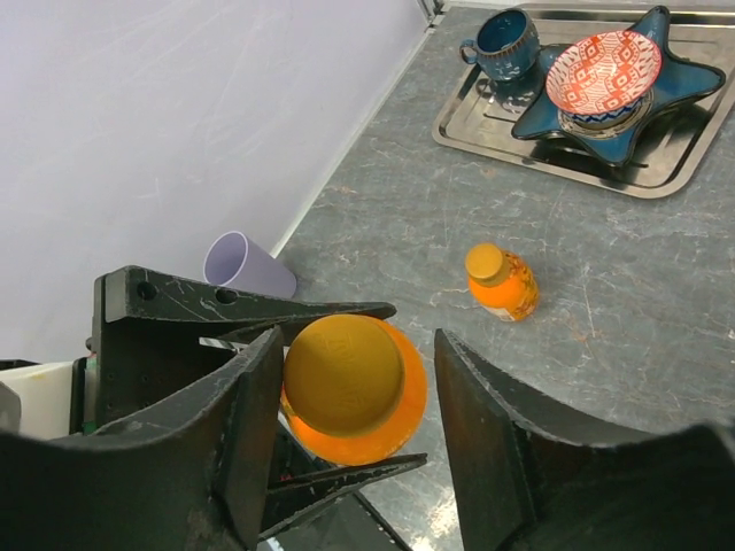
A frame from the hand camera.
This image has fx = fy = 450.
Operator: Is point (136, 170) more than 79 centimetres from where the picture was taken?
Robot: No
Operator: how far away is point (22, 285) from the camera in this shot
Report lengths in cm. Tell me briefly.
Robot: The range from the camera to point (22, 285) is 60.0 centimetres.
Operator: Between point (580, 436) and point (518, 372), which is nearer the lens? Use a full sentence.
Robot: Comparing point (518, 372) and point (580, 436), the smaller distance from the camera belongs to point (580, 436).
Operator: Compare the depth of point (355, 377) and point (118, 212). Which is farther? Use a full sentence.
Robot: In terms of distance to the camera, between point (355, 377) and point (118, 212) the larger belongs to point (118, 212).
Operator: depth of point (585, 432)
Report lengths in cm. Tell me briefly.
Robot: Point (585, 432) is at a depth of 6.8 centimetres.
Operator: How far would I have to move to get from point (585, 432) to point (518, 372) in a straight line in cm? Tell me briefly.
Robot: As the crow flies, point (585, 432) to point (518, 372) is 46.4 centimetres.
Operator: Estimate, in the real 3D scene, the distance from point (22, 285) to point (355, 377). Report lengths in cm. Tell me briefly.
Robot: distance from point (22, 285) to point (355, 377) is roughly 64.8 centimetres
